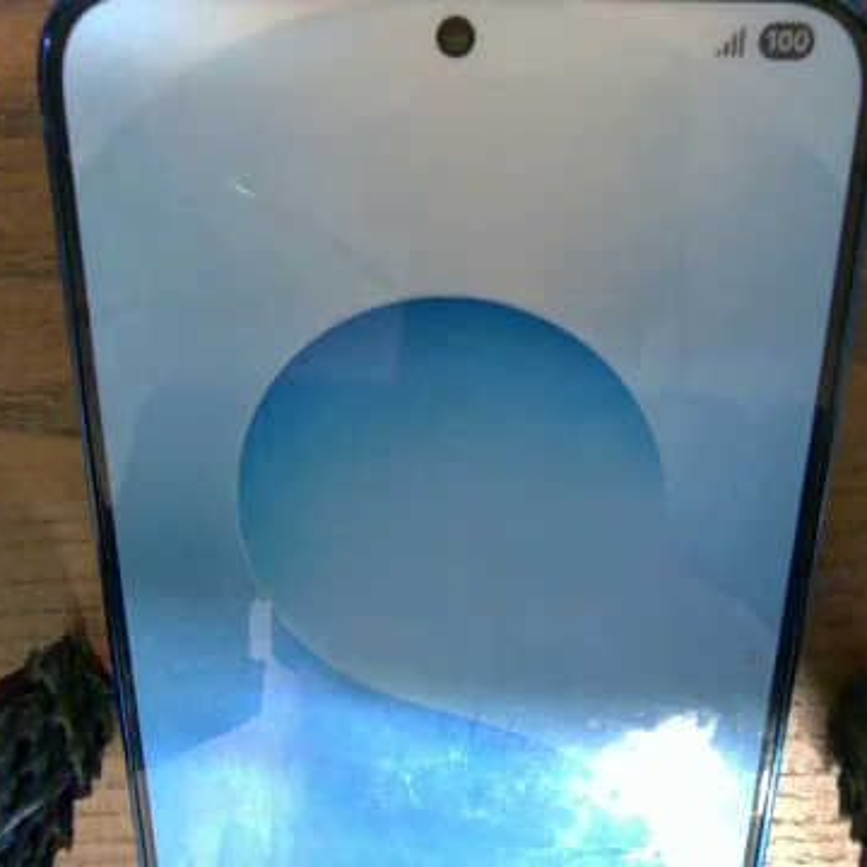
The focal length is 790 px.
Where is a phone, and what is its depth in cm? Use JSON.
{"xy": [463, 227], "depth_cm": 7.1}
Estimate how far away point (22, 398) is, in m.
0.086
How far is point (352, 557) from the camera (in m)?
0.081
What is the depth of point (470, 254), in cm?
7.2
